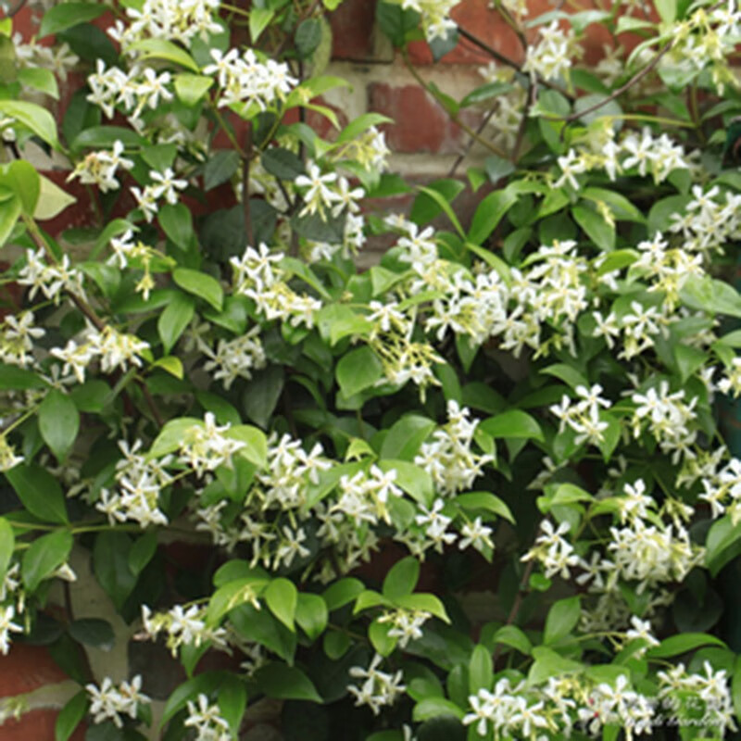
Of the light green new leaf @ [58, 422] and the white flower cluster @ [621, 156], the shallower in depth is the light green new leaf.
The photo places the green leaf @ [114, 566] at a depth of 4 ft.
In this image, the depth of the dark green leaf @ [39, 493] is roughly 4 ft.
